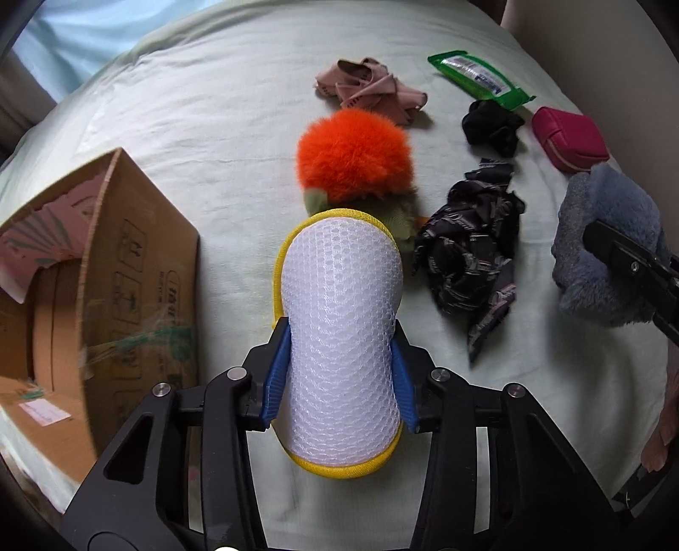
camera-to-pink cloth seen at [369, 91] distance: 17.6cm
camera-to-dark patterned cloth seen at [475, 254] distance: 11.8cm
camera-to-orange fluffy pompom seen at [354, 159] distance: 12.9cm
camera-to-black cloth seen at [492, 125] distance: 17.4cm
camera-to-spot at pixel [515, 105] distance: 19.1cm
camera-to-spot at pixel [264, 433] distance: 12.7cm
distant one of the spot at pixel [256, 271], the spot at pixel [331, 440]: The spot at pixel [256, 271]
